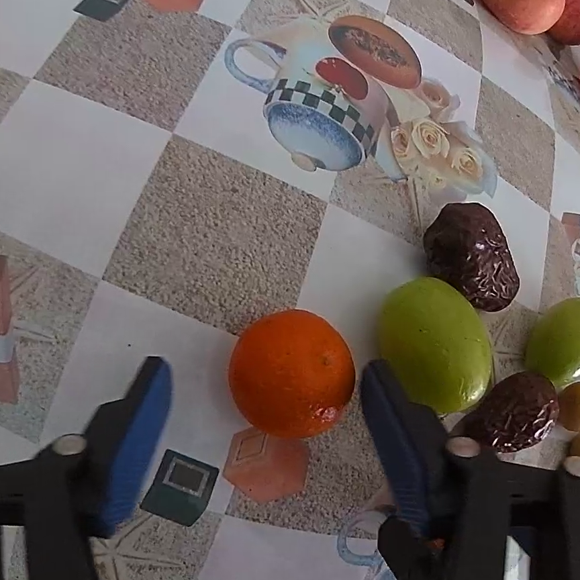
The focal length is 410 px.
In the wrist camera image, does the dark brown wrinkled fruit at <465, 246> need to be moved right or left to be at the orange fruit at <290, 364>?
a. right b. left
b.
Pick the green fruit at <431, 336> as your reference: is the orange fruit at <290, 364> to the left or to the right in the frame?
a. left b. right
a.
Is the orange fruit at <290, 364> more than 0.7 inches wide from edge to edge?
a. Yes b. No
a.
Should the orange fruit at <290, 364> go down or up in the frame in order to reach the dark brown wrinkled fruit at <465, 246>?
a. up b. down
a.
